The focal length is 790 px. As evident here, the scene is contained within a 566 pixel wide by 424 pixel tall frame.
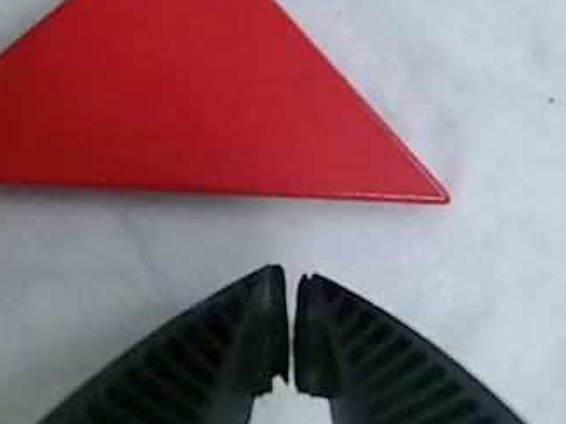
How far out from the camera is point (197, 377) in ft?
0.34

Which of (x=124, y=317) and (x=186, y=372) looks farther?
(x=124, y=317)

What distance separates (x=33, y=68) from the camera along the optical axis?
0.12m

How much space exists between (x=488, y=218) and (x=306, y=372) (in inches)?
1.96

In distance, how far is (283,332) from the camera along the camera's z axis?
122 millimetres

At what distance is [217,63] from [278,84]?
0.01m

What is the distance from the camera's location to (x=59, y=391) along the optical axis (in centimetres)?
13.4

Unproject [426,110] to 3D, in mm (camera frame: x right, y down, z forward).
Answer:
(26, -19, 143)

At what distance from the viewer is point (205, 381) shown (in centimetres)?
10.4

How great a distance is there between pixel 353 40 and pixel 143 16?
0.126ft

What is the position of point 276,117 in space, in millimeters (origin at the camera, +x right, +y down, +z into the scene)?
(-1, -16, 131)

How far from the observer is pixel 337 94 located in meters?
0.13

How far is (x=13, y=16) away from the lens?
13.5 centimetres

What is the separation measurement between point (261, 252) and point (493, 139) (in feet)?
0.16

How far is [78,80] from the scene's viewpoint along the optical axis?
0.13m

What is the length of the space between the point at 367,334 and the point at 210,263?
0.124 feet

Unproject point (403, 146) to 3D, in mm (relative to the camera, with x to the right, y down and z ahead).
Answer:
(21, -11, 134)

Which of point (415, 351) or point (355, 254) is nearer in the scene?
point (415, 351)

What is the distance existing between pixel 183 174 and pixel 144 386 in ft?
0.13

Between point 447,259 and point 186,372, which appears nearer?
point 186,372

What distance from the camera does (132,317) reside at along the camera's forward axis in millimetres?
136
